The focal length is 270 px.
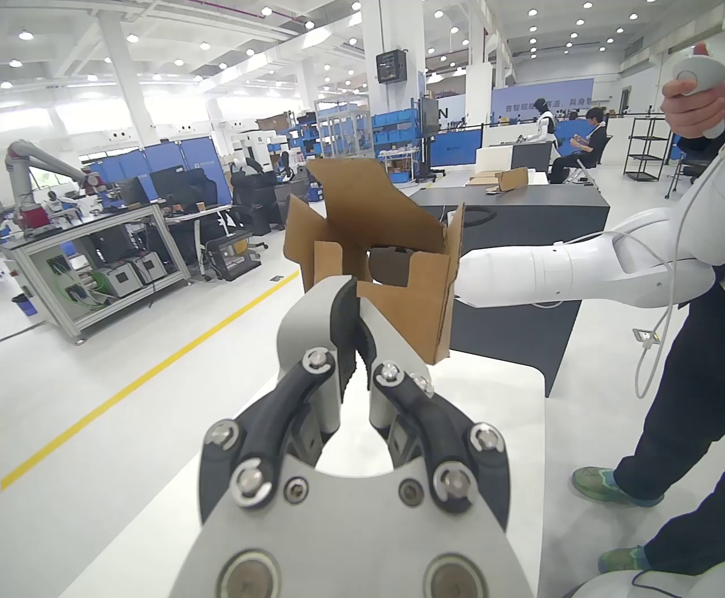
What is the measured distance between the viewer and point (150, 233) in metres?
3.057

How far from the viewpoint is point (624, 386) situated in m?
1.246

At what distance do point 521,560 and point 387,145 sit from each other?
699.0 cm

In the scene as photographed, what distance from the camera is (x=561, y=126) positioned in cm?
452.4

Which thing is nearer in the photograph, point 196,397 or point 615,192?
point 196,397

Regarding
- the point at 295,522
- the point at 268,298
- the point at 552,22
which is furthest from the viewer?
the point at 552,22

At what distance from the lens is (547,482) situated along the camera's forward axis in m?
0.975

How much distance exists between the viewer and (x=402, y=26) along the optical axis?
533.3 cm

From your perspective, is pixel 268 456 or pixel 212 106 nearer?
pixel 268 456

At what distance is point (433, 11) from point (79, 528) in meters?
9.524

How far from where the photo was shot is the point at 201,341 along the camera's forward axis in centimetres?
210.2

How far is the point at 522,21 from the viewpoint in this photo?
5586mm

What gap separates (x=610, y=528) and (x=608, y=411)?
1.731 feet

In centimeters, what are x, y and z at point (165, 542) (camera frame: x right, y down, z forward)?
(-30.6, 38.9, 40.4)

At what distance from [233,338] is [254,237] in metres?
2.949

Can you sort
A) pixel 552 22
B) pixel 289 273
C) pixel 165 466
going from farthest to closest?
1. pixel 552 22
2. pixel 289 273
3. pixel 165 466

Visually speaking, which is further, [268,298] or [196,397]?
[268,298]

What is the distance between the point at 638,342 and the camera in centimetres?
145.2

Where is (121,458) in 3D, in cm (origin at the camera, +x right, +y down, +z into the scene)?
(-119.1, 79.9, 129.8)

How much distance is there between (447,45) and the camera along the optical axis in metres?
6.194

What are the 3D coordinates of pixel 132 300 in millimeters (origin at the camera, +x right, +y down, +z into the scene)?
(-2183, -25, 2584)

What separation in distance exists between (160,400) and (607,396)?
2.445 meters

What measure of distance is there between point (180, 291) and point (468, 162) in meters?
6.953
